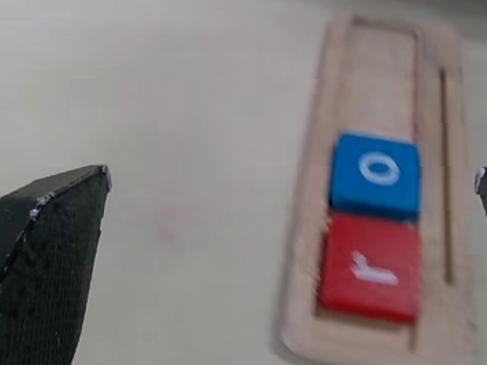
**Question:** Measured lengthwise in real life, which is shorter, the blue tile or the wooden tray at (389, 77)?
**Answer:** blue tile

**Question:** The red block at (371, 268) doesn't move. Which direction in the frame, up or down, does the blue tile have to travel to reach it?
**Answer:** down

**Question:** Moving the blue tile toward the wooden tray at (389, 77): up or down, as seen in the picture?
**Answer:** up

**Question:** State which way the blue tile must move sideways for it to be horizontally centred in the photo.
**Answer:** left

